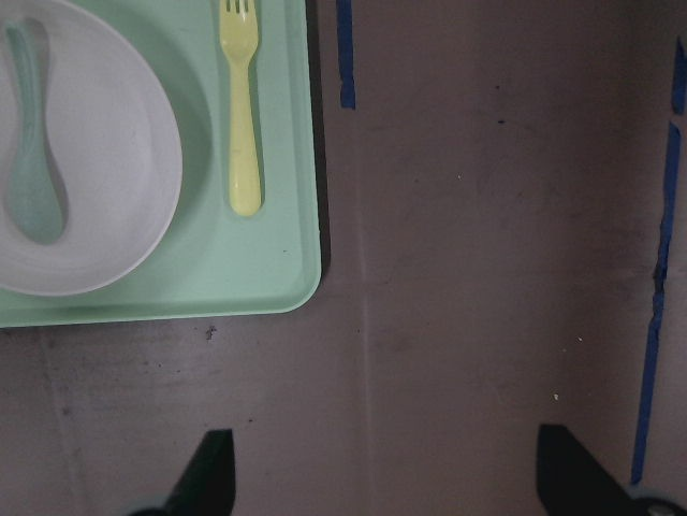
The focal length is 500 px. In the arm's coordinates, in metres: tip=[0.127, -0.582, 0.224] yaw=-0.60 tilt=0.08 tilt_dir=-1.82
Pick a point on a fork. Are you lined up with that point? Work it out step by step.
Fork: at (239, 38)
Going straight down, the gripper lands at: (356, 284)
Offset right in the image ~ -0.075 m
Offset up in the image ~ 0.175 m
Image right, in the arm's axes = (cos(yaw), sin(yaw)) = (cos(-0.60), sin(-0.60)) = (0.825, -0.565)
Image up, in the arm's axes = (-sin(yaw), cos(yaw)) = (0.565, 0.825)
Move = offset right * image right + offset up * image up = -0.075 * (0.825, -0.565) + 0.175 * (0.565, 0.825) = (0.037, 0.187) m
Target = tip + move = (0.127, -0.582) + (0.037, 0.187) = (0.164, -0.395) m
Length of the move = sqrt(0.037**2 + 0.187**2) = 0.191 m
Lined up (within 0.02 m)? 0.191 >= 0.02, so no
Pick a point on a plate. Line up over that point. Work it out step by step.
Plate: at (111, 123)
Going straight down, the gripper lands at: (356, 284)
Offset right in the image ~ -0.168 m
Offset up in the image ~ 0.122 m
Image right, in the arm's axes = (cos(yaw), sin(yaw)) = (cos(-0.60), sin(-0.60)) = (0.825, -0.565)
Image up, in the arm's axes = (-sin(yaw), cos(yaw)) = (0.565, 0.825)
Move = offset right * image right + offset up * image up = -0.168 * (0.825, -0.565) + 0.122 * (0.565, 0.825) = (-0.070, 0.196) m
Target = tip + move = (0.127, -0.582) + (-0.070, 0.196) = (0.057, -0.386) m
Length of the move = sqrt((-0.070)**2 + 0.196**2) = 0.208 m
Already lined up (within 0.02 m)? 0.208 >= 0.02, so no
